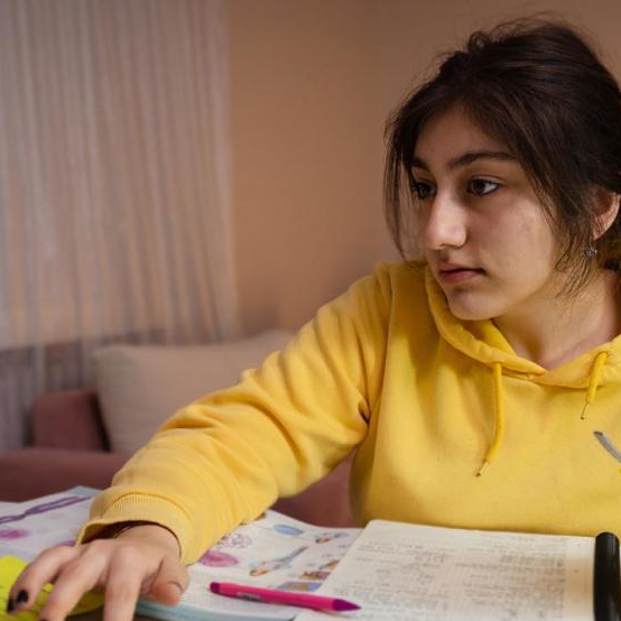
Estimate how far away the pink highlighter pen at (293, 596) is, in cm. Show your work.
Opposite edges: (208, 586), (360, 609)
Real span parallel to the image plane ≈ 12.4 cm
Apparent span = √((360 - 208)² + (609 - 586)²) = 154 px
Focal length ≈ 1070 px
Distance = focal length · real span / apparent span = 1070 · 12.4 / 154 = 86.2 cm
